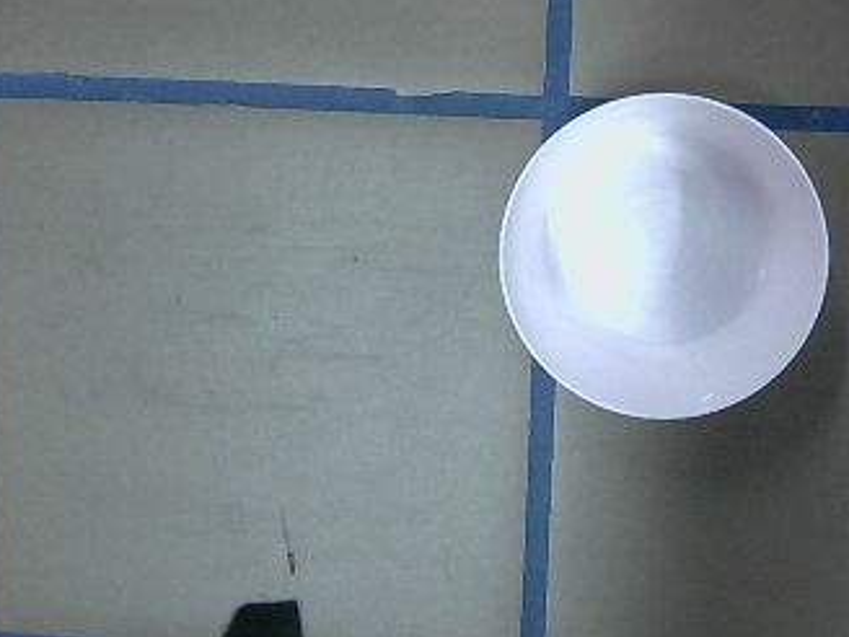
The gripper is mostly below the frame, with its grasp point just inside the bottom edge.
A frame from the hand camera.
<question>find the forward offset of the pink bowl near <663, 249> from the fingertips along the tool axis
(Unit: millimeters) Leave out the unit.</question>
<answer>312</answer>
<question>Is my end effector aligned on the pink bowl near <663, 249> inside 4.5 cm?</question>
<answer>yes</answer>
